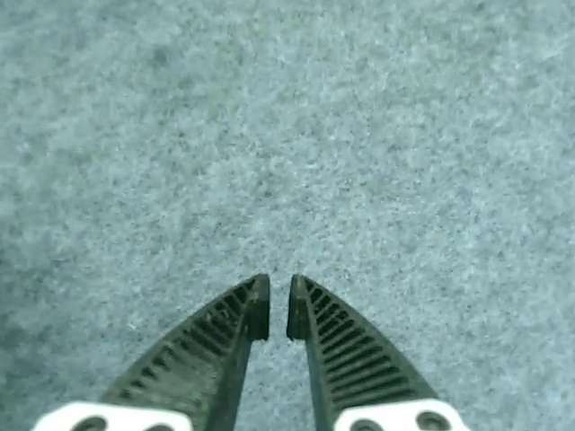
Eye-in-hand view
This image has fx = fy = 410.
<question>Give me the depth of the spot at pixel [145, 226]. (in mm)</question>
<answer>approx. 234 millimeters</answer>
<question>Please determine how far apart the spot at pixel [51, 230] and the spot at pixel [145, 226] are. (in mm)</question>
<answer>approx. 52 millimeters</answer>
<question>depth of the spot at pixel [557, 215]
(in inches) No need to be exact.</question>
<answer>approx. 9 inches</answer>
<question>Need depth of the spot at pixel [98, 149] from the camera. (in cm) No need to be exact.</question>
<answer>approx. 24 centimeters</answer>
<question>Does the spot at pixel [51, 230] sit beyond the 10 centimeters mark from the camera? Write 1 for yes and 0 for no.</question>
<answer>1</answer>
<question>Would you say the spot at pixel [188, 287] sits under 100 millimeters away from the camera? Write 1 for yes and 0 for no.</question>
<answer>0</answer>
